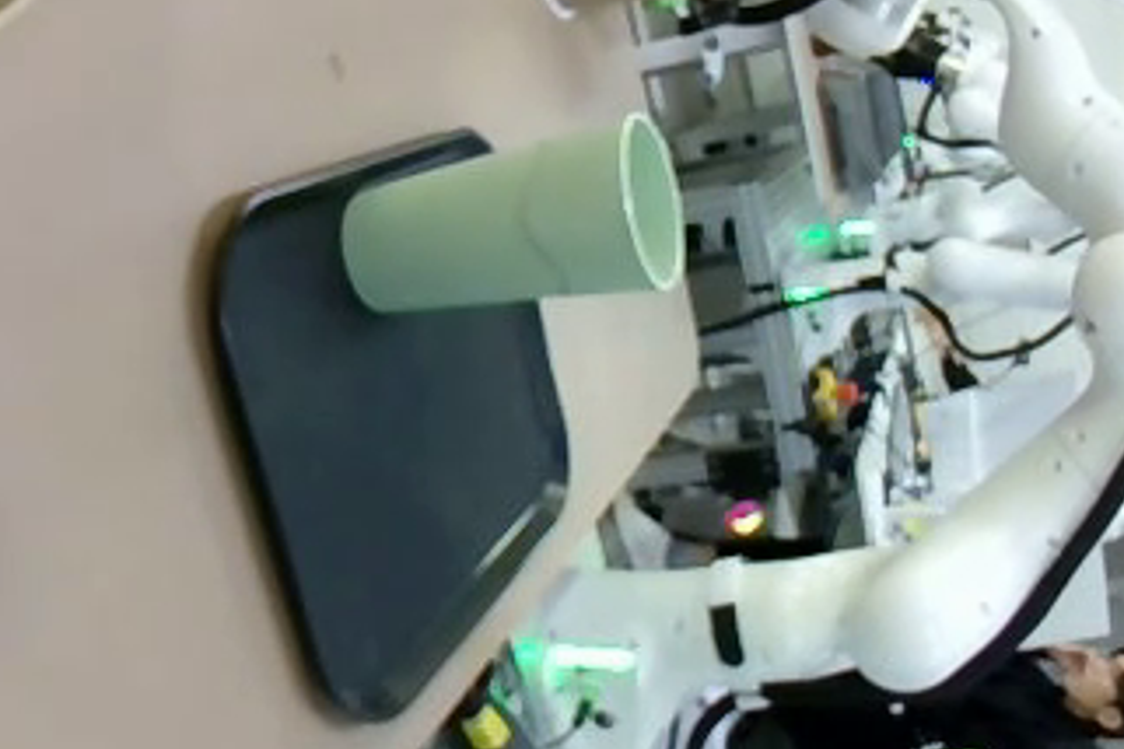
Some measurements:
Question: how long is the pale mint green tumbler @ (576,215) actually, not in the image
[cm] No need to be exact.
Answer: Best guess, 17 centimetres.

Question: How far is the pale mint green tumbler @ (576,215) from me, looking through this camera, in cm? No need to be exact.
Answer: I'd say 59 centimetres.

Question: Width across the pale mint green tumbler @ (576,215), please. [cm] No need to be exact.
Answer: Best guess: 7 centimetres.

